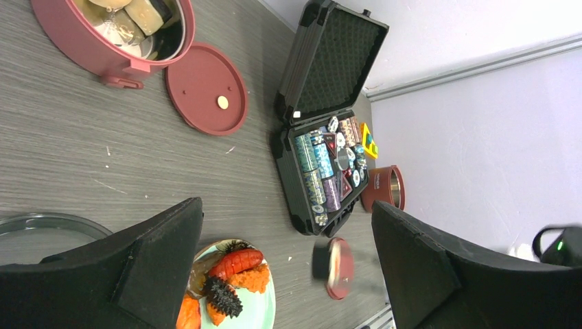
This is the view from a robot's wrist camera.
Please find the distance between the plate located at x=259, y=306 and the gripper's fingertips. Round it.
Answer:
38 cm in a straight line.
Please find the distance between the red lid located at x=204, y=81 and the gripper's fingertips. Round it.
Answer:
36 cm in a straight line.
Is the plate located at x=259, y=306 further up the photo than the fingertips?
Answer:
No.
